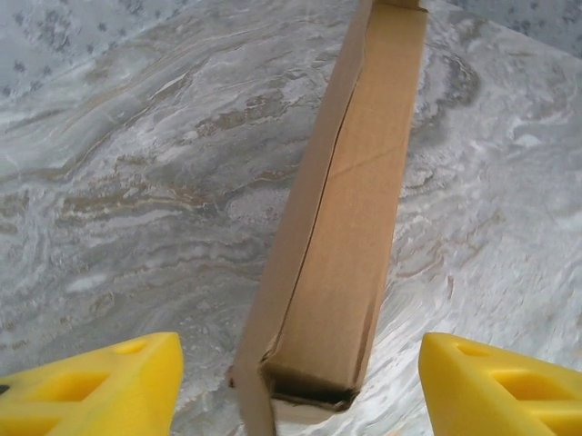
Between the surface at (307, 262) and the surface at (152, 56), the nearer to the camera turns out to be the surface at (307, 262).
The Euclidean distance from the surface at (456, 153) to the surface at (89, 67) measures 466 mm.
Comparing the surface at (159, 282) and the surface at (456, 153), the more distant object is the surface at (456, 153).
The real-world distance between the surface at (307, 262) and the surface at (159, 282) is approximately 205 mm.
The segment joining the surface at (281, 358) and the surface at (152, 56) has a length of 468 mm.
